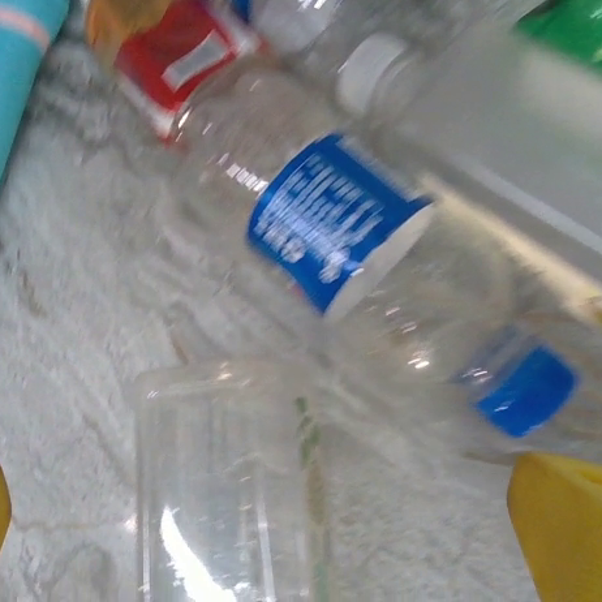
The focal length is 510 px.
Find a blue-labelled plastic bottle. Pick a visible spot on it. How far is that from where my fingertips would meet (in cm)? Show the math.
Where the fingertips would meet: pixel (260, 482), depth ≈ 9.3 cm
Blue-labelled plastic bottle: pixel (338, 216), depth ≈ 16.1 cm
Ahead = object depth − fingertip depth = 16.1 − 9.3 = 6.8 cm
Right of the fingertips ≈ 2.5 cm
Down from the fingertips ≈ -5.8 cm
Total distance = √(ahead² + right² + down²) = √(6.8² + 2.5² + (-5.8)²) = 9.3 cm
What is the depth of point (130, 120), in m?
0.28
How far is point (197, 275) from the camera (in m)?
0.24
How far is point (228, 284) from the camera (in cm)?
23.4
